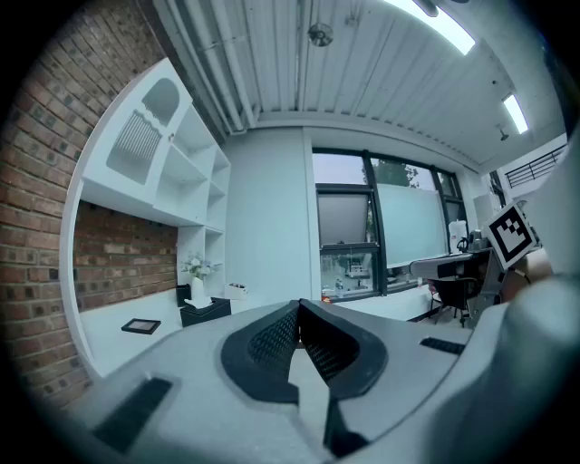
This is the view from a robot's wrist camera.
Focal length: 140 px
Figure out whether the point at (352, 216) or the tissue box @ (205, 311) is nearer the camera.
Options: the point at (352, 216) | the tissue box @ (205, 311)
the tissue box @ (205, 311)
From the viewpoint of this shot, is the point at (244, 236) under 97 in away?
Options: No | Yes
Yes
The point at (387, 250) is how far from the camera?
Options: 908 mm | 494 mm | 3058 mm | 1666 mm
1666 mm
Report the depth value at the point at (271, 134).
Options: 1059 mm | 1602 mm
1602 mm
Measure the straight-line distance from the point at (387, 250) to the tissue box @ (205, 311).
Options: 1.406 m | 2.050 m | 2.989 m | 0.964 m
2.050 m
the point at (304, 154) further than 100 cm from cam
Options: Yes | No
Yes
